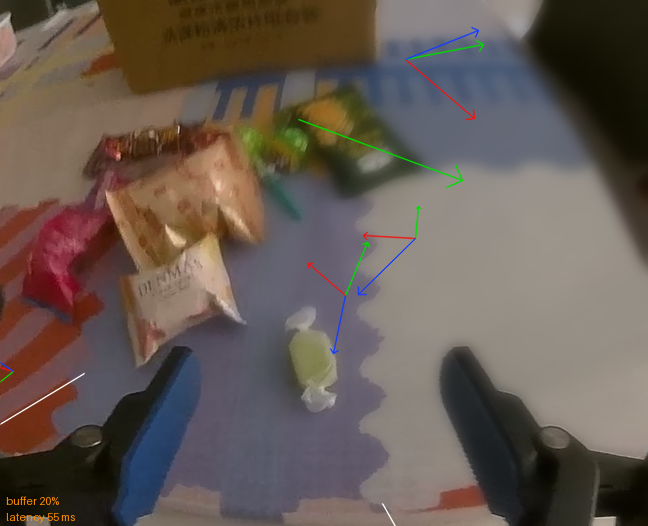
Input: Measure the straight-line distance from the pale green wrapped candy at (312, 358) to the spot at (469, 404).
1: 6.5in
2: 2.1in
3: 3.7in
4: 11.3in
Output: 3
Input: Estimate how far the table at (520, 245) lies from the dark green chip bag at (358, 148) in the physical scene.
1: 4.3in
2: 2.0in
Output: 1
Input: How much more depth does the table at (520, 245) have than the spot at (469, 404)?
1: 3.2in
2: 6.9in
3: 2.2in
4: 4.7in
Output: 4
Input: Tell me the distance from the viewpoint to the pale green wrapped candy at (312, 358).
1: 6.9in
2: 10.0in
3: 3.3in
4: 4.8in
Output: 1
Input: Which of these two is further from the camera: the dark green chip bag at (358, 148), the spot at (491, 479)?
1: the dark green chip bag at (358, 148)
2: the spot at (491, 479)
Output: 1
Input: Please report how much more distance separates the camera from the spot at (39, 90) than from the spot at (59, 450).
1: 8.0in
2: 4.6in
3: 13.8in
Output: 3
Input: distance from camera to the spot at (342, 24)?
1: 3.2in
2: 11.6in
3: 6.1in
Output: 2
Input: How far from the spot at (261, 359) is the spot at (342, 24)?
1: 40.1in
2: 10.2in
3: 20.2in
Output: 2
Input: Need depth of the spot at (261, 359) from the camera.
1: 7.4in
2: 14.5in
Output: 1
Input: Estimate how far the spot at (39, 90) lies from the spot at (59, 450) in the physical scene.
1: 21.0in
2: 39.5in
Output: 1
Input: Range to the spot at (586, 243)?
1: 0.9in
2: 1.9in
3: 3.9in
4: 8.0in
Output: 4
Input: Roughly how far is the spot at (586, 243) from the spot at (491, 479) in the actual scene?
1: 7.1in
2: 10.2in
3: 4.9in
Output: 1
